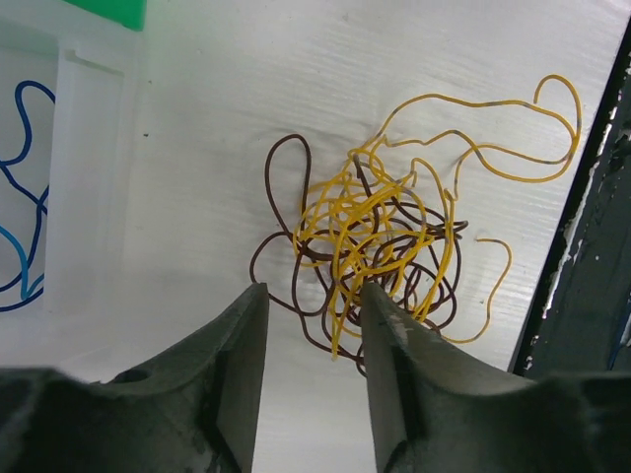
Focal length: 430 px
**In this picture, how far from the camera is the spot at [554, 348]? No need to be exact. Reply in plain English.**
Approximately 26 cm.

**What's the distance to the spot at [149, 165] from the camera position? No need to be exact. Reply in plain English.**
I'd say 19 cm.

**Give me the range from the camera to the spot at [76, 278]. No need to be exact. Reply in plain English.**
The spot at [76, 278] sits about 15 cm away.

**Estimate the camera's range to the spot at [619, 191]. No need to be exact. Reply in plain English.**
Maybe 25 cm.

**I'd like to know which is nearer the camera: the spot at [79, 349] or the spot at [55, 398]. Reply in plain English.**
The spot at [55, 398] is closer.

